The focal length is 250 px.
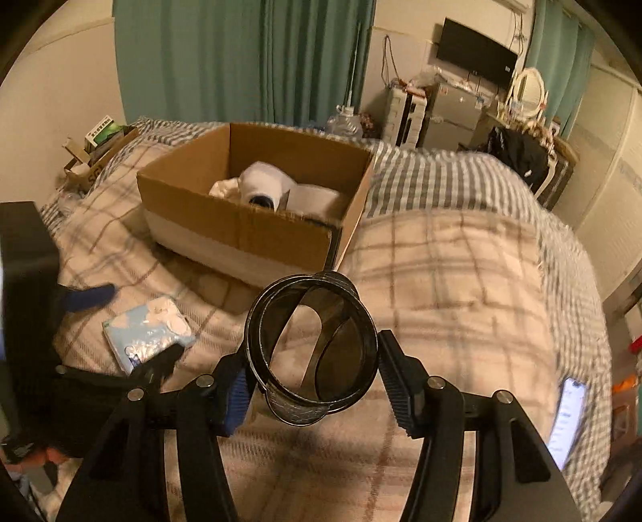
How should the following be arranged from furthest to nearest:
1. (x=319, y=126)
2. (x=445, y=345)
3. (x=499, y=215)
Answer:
1. (x=319, y=126)
2. (x=499, y=215)
3. (x=445, y=345)

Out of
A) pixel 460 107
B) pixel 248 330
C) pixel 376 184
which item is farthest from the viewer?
pixel 460 107

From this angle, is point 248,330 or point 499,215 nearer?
point 248,330

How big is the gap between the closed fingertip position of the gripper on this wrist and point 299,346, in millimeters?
61

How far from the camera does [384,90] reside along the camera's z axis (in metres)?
1.685

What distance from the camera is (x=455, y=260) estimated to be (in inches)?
9.29

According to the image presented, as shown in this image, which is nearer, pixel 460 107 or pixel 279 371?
pixel 279 371

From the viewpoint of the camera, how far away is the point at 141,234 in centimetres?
23.7

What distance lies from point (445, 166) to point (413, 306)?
267 millimetres

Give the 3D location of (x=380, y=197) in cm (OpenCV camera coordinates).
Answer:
(8.8, -10.7, 35.0)

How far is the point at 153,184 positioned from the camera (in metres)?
0.181

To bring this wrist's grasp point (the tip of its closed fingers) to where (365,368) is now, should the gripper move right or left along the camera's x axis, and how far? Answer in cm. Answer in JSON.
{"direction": "right", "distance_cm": 1.8}

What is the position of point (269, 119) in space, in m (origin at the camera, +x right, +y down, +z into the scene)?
(-0.490, -1.431, 2.022)

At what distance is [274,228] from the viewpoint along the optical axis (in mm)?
177

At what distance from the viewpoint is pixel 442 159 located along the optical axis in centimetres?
39.3

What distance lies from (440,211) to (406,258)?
0.102m

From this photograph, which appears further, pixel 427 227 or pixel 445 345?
pixel 427 227

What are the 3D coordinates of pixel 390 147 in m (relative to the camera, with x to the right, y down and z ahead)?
(0.145, -0.252, 0.455)

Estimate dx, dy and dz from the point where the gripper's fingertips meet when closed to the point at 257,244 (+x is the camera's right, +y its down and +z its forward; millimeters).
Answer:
(-52, -56, 63)

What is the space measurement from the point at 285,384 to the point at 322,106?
2354 mm

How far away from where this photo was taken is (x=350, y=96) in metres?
1.816

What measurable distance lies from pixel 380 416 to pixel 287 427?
5.5 cm

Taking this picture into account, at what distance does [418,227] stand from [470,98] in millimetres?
1887

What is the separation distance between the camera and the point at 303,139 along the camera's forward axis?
0.982ft

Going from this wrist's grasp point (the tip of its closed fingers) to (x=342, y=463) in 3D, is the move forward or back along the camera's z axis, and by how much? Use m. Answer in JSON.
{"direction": "back", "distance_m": 0.027}

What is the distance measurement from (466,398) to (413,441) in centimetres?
6.1

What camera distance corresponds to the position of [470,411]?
61 millimetres
